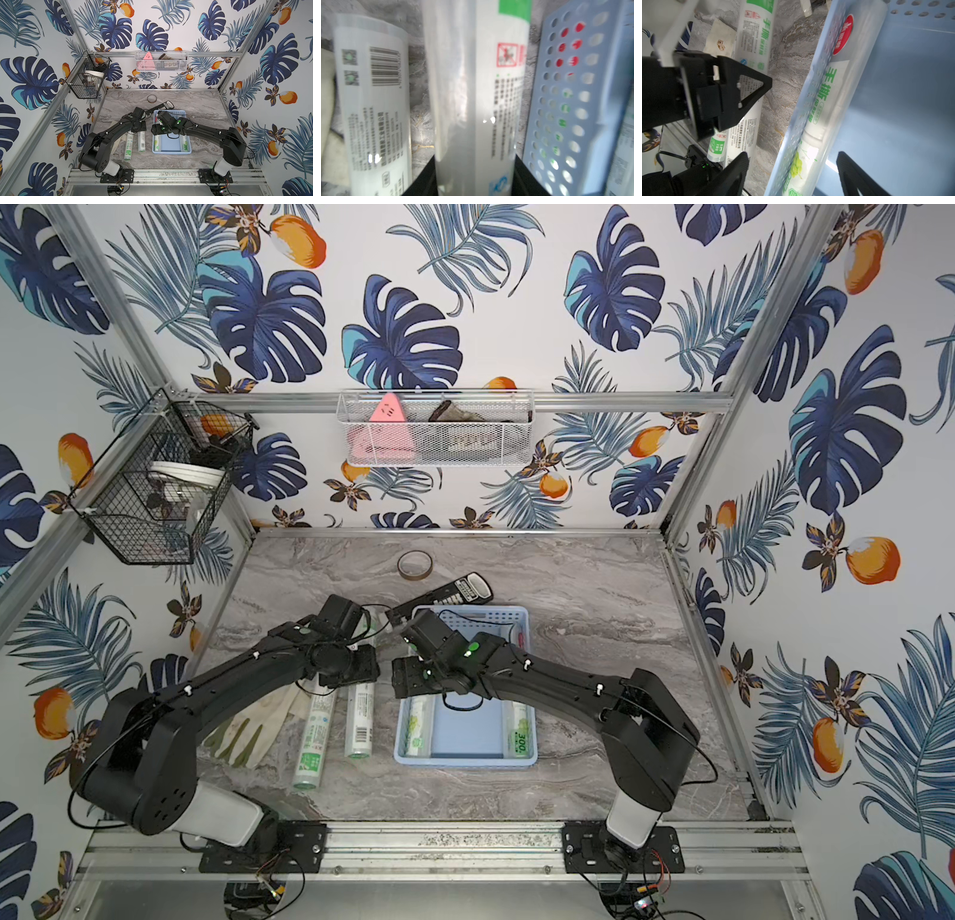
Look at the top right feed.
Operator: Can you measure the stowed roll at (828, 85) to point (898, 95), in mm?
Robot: 104 millimetres
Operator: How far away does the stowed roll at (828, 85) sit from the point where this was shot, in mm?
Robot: 152 millimetres
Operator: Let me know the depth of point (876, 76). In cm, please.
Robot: 16.8 centimetres
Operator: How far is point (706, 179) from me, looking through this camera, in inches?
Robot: 11.4 inches
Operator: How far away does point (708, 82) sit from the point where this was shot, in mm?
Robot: 102 millimetres
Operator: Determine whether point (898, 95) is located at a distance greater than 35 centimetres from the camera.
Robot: No
